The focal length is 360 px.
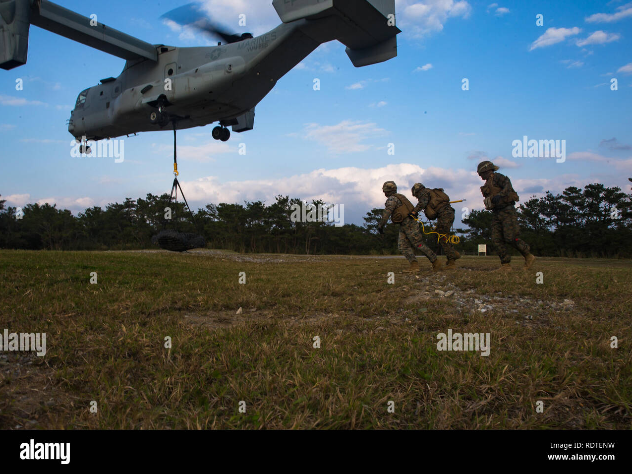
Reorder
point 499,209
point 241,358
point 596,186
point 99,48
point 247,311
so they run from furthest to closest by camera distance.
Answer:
1. point 596,186
2. point 99,48
3. point 499,209
4. point 247,311
5. point 241,358

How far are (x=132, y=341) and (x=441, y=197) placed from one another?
8.12 metres

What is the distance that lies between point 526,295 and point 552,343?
2822mm

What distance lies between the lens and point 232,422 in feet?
6.28

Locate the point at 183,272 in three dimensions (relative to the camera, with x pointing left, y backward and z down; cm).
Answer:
(287, -783, 78)

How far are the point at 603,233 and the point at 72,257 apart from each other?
43147 millimetres

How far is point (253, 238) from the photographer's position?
122 ft

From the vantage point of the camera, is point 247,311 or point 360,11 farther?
point 360,11

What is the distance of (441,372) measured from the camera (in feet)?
8.06

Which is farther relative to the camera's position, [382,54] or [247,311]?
[382,54]

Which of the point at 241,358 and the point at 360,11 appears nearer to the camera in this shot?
the point at 241,358

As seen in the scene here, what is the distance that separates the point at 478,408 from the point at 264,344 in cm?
166

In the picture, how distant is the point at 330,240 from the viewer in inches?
1671

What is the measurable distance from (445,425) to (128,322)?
3.26m

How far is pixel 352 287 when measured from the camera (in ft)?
21.5

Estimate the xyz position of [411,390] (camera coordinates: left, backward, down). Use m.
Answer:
(-0.60, -2.24, 0.96)

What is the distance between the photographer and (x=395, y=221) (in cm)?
883

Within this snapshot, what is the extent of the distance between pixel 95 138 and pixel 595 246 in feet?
140

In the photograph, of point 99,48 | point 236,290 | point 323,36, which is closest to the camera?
point 236,290

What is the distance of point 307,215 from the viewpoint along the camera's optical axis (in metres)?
38.7

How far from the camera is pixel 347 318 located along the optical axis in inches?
166

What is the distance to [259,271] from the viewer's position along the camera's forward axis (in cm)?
947
